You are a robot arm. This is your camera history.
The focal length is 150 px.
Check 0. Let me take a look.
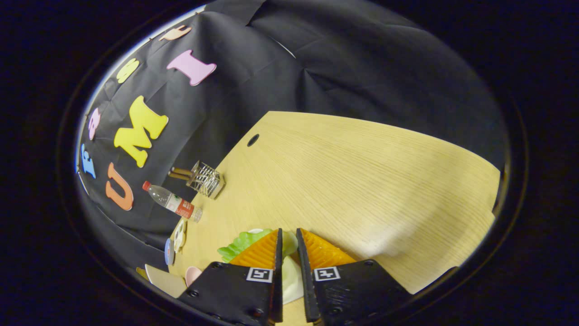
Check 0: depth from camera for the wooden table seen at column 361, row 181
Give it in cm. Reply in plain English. The wooden table seen at column 361, row 181 appears at a camera distance of 15.2 cm.
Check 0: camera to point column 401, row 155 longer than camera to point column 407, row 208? yes
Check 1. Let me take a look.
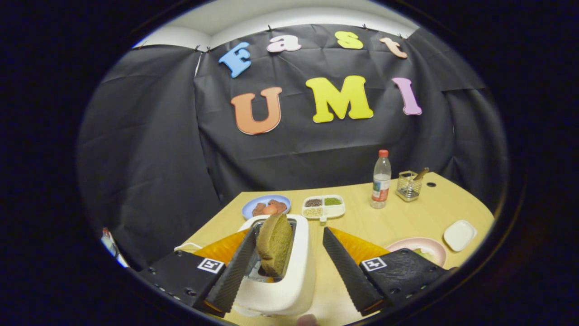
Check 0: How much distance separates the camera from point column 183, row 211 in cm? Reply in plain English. Point column 183, row 211 is at a depth of 34.5 cm.
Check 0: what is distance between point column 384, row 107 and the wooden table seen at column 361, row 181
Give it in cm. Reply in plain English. The segment joining point column 384, row 107 and the wooden table seen at column 361, row 181 has a length of 59.0 cm.
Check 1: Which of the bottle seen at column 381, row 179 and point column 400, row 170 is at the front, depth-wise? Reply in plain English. Between point column 400, row 170 and the bottle seen at column 381, row 179, the nearer to the camera turns out to be the bottle seen at column 381, row 179.
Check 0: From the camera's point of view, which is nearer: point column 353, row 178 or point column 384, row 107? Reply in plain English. Of point column 353, row 178 and point column 384, row 107, the shallower in depth is point column 353, row 178.
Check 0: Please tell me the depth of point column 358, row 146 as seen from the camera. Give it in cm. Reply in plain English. The depth of point column 358, row 146 is 19.2 cm.
